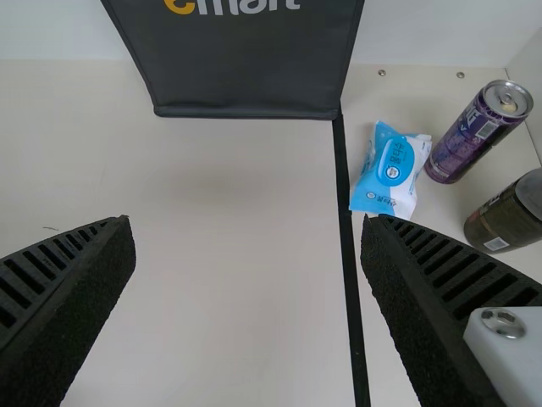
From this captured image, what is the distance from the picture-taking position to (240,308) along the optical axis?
0.420 meters

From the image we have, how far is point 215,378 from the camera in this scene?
0.386 m

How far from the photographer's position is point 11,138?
525mm

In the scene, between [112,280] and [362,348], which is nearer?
[112,280]

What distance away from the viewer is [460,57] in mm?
593

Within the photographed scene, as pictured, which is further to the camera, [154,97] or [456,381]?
[154,97]

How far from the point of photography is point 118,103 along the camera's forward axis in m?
0.558

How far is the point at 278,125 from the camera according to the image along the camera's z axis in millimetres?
543

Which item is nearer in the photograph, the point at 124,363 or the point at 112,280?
the point at 112,280

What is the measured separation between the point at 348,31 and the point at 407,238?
1.282ft

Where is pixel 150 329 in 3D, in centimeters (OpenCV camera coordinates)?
(-15.0, 15.6, 40.8)

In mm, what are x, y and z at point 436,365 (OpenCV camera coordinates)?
(33, 33, 66)

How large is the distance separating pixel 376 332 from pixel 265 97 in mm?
367

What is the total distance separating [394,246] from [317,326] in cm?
34.9

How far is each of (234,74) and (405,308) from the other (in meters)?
0.454

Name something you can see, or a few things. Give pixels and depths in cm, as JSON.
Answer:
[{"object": "purple can", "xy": [474, 132], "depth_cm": 40.5}, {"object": "dark jar", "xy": [508, 211], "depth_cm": 37.6}]

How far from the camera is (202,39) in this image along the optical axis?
0.424m

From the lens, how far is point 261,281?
435mm
